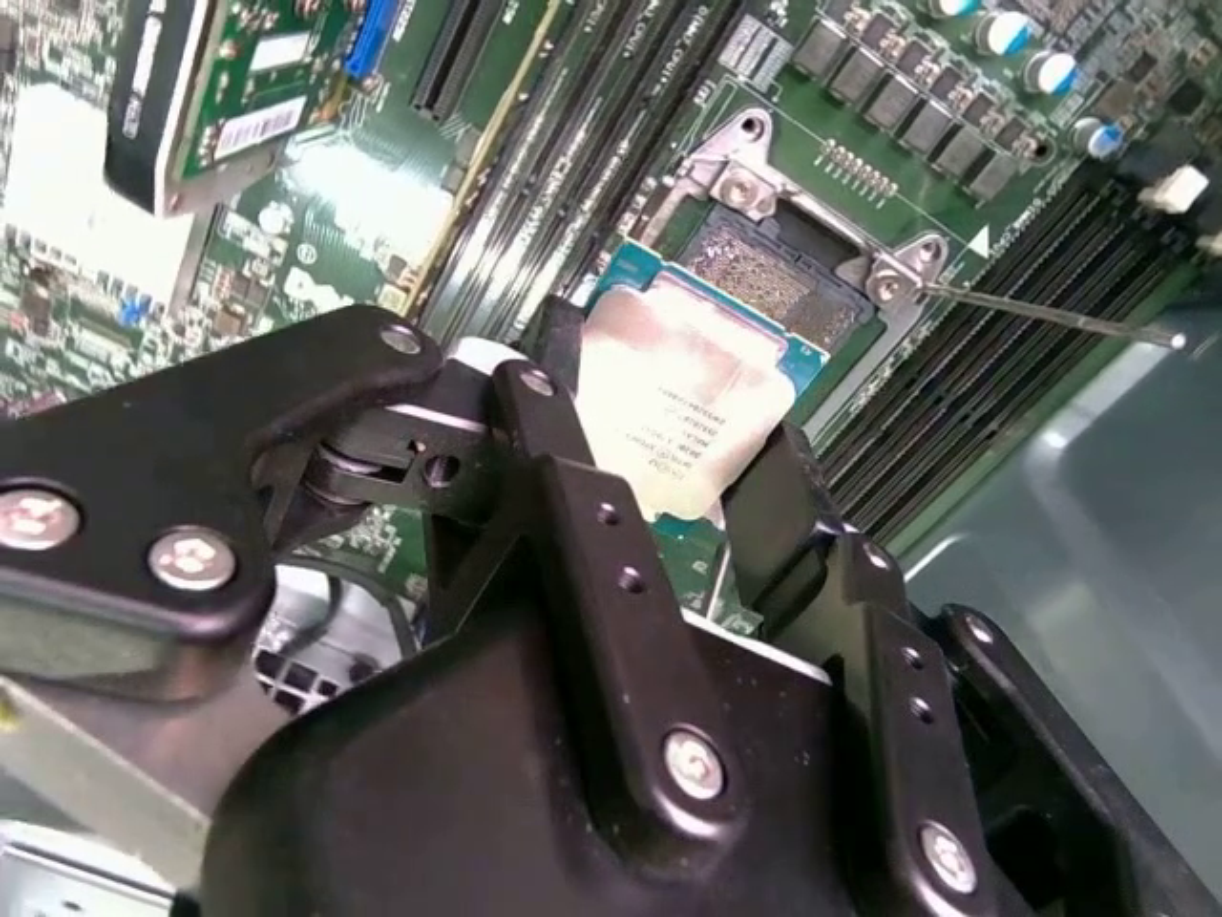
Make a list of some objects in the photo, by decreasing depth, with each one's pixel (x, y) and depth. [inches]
- blue connector: [134, 308], 8.4 in
- black memory slot: [969, 392], 8.3 in
- green computer motherboard: [487, 159], 7.3 in
- blue and silver capacitor: [1098, 140], 6.7 in
- black memory slot: [434, 67], 6.6 in
- blue and silver capacitor: [1047, 73], 6.4 in
- blue and silver capacitor: [999, 33], 6.3 in

